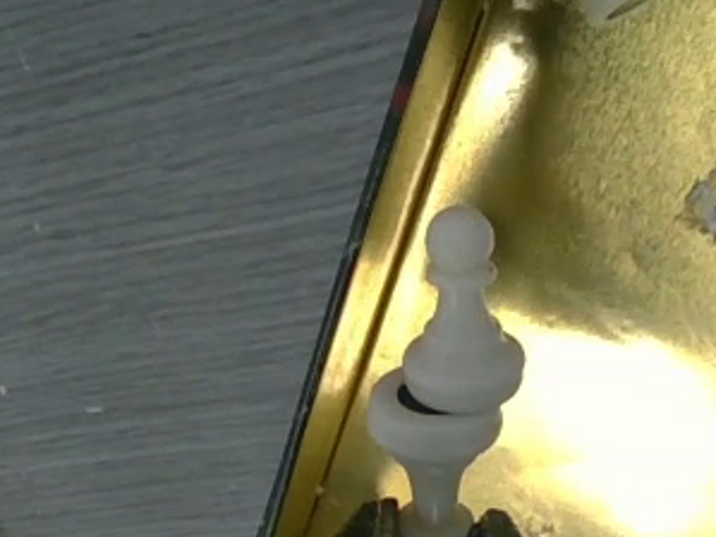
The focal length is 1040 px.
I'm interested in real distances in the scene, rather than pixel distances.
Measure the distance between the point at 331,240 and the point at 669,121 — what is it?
0.065 metres

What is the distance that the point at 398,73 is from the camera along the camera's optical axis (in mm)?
187

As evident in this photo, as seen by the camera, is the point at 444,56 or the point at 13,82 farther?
the point at 13,82

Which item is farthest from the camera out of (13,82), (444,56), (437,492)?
(13,82)

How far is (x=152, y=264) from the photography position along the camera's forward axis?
0.209 m

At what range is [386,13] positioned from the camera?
0.181 metres

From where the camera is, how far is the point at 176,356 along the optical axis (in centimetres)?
21.5

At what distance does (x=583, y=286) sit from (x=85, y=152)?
9.7 centimetres

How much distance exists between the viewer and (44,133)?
20.7 centimetres

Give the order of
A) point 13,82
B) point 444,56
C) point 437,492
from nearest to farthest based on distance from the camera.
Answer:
point 437,492 < point 444,56 < point 13,82

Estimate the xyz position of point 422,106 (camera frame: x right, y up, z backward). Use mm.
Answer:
(12, 27, -182)

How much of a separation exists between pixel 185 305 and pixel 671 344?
9.5 centimetres

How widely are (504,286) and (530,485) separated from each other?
0.134ft

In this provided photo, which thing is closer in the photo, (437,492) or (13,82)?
(437,492)

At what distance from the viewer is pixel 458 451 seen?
0.128 m

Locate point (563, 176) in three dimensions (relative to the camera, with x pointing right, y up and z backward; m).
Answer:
(0.035, 0.015, -0.176)

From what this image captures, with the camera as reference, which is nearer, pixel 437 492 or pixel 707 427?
pixel 437 492

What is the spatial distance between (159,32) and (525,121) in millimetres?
67

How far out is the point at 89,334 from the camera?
8.62 inches

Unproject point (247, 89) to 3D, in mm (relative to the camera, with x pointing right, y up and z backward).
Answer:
(-19, 31, -191)

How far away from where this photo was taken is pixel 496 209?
181 millimetres

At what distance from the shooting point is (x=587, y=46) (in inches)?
6.63

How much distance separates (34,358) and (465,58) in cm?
11.3
